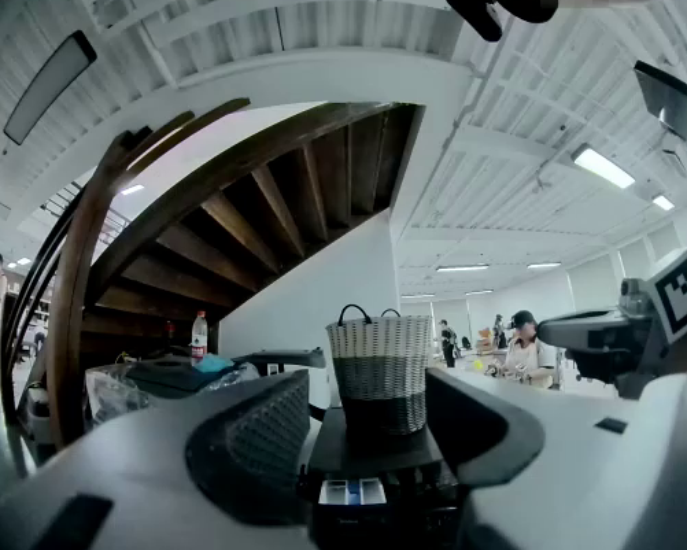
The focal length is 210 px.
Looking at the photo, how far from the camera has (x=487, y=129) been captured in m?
1.202

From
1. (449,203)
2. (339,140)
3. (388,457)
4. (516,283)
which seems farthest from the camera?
(516,283)

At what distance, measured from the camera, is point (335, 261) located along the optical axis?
2083 millimetres

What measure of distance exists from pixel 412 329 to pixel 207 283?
161.3 cm

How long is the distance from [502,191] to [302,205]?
225.1 centimetres

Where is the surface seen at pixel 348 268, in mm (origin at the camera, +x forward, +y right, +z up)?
(2074, 53, 69)

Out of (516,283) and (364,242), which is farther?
(516,283)

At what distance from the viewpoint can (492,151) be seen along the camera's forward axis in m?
1.211

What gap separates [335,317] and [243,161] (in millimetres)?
1515

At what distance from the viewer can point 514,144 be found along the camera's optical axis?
1175 millimetres

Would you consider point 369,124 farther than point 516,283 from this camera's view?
No

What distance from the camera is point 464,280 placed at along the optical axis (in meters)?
4.657

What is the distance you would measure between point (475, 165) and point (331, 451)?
7.586 ft

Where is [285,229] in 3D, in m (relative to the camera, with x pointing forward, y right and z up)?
(1.471, -0.422, 0.327)

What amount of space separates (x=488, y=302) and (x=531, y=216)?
3.452m

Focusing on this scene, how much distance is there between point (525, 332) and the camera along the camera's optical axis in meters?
1.336

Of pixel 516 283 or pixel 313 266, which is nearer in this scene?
pixel 313 266

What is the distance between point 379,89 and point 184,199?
1.103 m

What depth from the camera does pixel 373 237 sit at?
7.077ft

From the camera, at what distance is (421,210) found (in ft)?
7.945

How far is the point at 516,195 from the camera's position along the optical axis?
1875mm

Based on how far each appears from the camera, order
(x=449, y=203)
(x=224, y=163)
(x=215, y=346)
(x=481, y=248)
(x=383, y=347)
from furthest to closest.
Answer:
(x=481, y=248)
(x=449, y=203)
(x=215, y=346)
(x=224, y=163)
(x=383, y=347)

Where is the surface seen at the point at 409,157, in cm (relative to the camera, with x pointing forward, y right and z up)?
(135.3, 47.8, 88.1)
